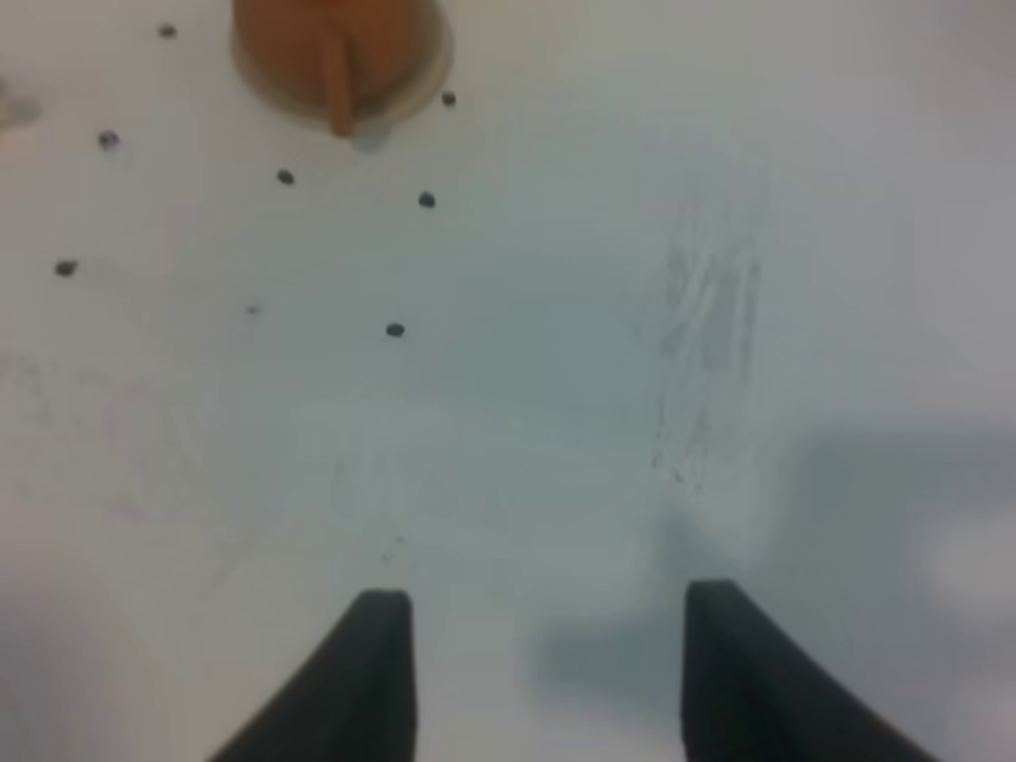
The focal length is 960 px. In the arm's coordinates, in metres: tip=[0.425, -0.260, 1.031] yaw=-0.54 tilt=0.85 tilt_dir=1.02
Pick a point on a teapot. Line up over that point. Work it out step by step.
Teapot: pixel (337, 48)
Going straight down, the gripper lands: below the image
Offset right in the image ≈ -0.066 m
Offset up in the image ≈ 0.297 m
Image right, in the arm's axes = (cos(yaw), sin(yaw)) = (cos(-0.54), sin(-0.54)) = (0.858, -0.514)
Image up, in the arm's axes = (-sin(yaw), cos(yaw)) = (0.514, 0.858)
Move = offset right * image right + offset up * image up = -0.066 * (0.858, -0.514) + 0.297 * (0.514, 0.858) = (0.096, 0.289) m
Goal = tip + move = (0.425, -0.260) + (0.096, 0.289) = (0.521, 0.029) m
Distance to move = sqrt(0.096^2 + 0.289^2) = 0.305 m
Lined up already (within 0.02 m)? 0.305 >= 0.02, so no
